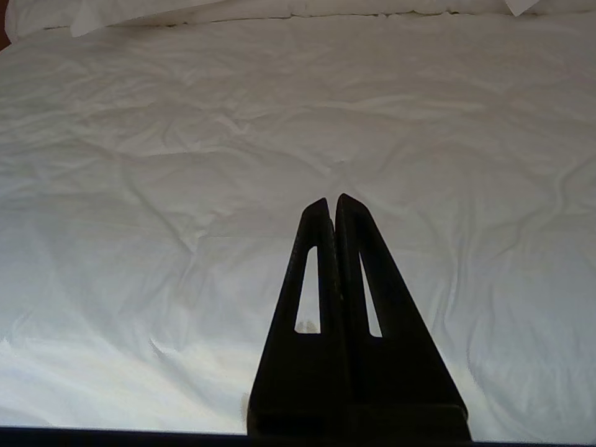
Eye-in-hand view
Measured point to point, the spot at 472,45 and the duvet at 148,187 are 778 millimeters apart.
Measured point to point, the spot at 316,72 and the spot at 94,66 are 477 millimeters apart.
The duvet at 148,187 sits 549 millimeters from the camera.
The camera sees the spot at 441,127 at a depth of 644 millimeters.
Of the spot at 112,97 and the spot at 33,207, the one nearer the lens is the spot at 33,207.
Given the spot at 150,220 and the spot at 94,66, the farther one from the lens is the spot at 94,66.
